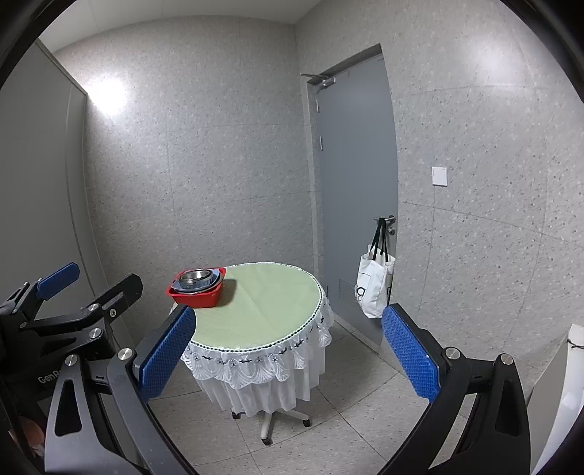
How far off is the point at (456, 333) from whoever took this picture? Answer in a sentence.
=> From the lens, the point at (456, 333) is about 0.87 metres away.
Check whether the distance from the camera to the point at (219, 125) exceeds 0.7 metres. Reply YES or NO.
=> YES
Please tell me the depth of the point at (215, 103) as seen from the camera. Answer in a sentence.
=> Seen from the camera, the point at (215, 103) lies at a depth of 1.38 metres.
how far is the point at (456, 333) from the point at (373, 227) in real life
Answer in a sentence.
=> A string stretched from the point at (373, 227) to the point at (456, 333) would measure 0.87 metres.
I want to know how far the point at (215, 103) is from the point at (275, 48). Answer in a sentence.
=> The direct distance between the point at (215, 103) and the point at (275, 48) works out to 0.76 metres.
